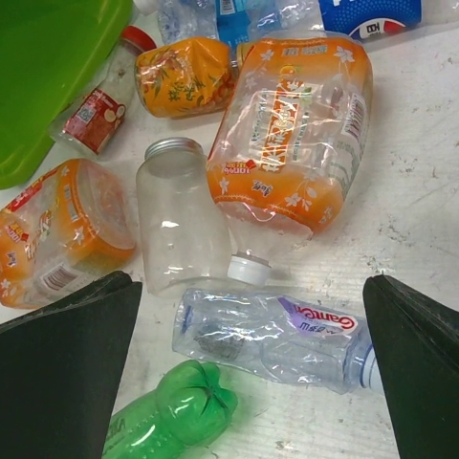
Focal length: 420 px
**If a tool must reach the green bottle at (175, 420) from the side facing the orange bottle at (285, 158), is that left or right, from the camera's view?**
right

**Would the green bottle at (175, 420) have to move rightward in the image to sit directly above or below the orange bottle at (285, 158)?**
yes

